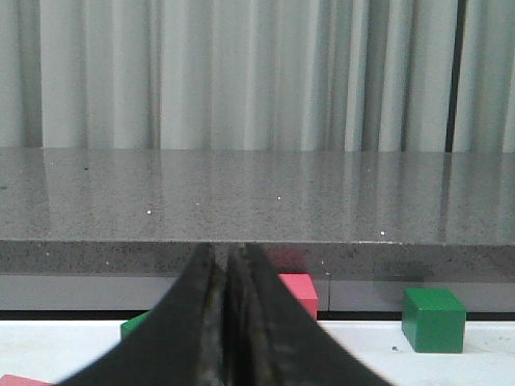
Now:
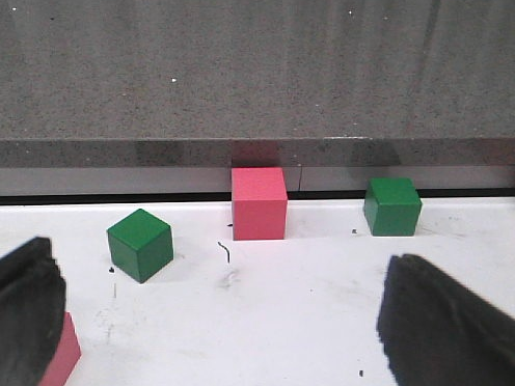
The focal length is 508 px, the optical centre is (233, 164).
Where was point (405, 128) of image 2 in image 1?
[435, 236]
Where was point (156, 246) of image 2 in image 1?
hidden
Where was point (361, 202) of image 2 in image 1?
[398, 323]
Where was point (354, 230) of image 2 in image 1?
[394, 347]
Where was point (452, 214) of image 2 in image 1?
[502, 334]
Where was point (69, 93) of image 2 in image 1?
[95, 211]
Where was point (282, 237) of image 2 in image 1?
hidden
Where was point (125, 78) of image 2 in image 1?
[150, 202]
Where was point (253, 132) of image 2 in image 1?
[278, 237]
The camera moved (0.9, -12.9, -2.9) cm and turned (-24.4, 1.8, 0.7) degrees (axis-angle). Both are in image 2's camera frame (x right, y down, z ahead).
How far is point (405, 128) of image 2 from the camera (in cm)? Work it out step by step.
In image 1: (435, 236)
Lens distortion: small
With the camera's turn undone = (435, 236) rotated by (24.4, -1.8, -0.7) degrees = (422, 13)
Disparity in y = 13 - 128 = -115 px
Pixels from centre = 13 - 164 = -151 px
Depth = (focal length * move down - pixels from centre * move ahead) / disparity = (508 * (-12.9) - (-151) * (-2.9)) / (-115) = (-6553.2 - 437.9) / (-115) = -6991.1 / (-115) = 60.8 cm
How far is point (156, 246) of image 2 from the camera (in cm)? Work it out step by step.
In image 1: hidden, so can't triangulate
Estimated depth ~ 52.5 cm
